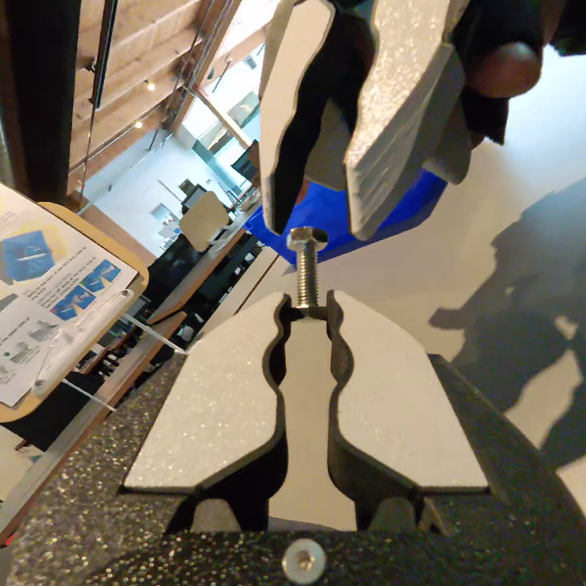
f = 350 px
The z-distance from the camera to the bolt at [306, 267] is thirteen centimetres.
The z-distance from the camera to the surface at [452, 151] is thirteen centimetres.
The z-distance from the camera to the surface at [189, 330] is two hundred thirty-two centimetres.
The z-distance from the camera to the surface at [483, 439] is seven centimetres.
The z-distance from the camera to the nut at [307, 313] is twelve centimetres.
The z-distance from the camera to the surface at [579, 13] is seventeen centimetres.
